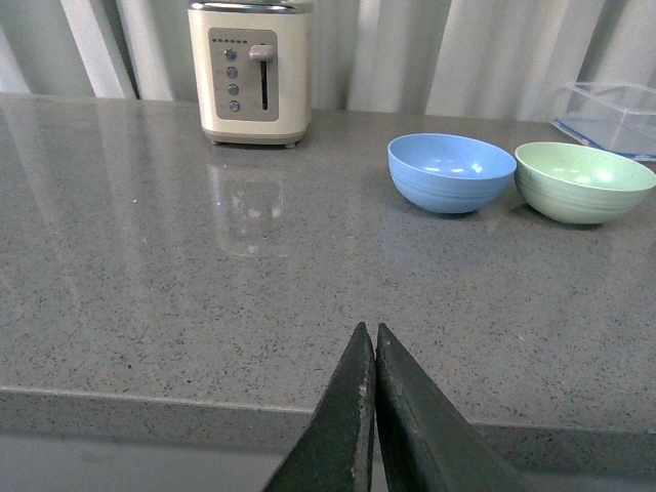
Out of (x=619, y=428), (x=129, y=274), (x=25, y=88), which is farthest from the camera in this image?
(x=25, y=88)

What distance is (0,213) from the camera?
0.397 meters

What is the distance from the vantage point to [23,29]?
29.55 inches

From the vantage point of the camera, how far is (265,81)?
0.517 meters

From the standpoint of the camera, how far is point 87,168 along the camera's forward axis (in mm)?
503

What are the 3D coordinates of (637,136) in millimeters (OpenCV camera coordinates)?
(453, -169, 594)

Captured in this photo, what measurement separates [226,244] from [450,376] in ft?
0.719

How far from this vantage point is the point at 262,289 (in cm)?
31.3

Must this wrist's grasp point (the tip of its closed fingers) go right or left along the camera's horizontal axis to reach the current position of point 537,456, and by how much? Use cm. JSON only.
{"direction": "right", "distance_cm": 11.2}

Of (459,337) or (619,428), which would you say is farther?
(459,337)

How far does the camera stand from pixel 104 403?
23.0 cm

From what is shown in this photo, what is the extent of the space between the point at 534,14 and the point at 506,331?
0.660 m

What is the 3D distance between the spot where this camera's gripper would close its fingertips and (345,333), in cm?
17.8

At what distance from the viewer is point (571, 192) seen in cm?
37.7

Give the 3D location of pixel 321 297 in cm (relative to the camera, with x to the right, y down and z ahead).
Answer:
(-0.5, 3.4, 30.7)

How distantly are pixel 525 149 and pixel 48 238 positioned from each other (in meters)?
0.492

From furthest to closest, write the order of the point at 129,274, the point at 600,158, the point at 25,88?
the point at 25,88, the point at 600,158, the point at 129,274

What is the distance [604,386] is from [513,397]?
61 mm

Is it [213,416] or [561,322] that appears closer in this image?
[213,416]

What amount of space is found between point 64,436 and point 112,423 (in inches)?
1.43

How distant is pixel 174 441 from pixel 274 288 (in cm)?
12.2

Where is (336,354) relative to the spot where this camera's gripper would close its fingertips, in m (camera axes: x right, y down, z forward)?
(-0.003, 0.043, 0.159)

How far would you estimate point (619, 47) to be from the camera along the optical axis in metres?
0.712

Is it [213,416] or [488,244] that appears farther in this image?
[488,244]

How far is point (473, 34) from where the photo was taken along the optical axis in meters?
0.707

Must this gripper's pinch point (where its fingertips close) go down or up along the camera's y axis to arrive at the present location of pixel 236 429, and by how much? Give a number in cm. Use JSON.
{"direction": "down", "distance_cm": 8.2}

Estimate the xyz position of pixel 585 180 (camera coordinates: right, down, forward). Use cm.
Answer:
(29.0, -8.0, 45.6)
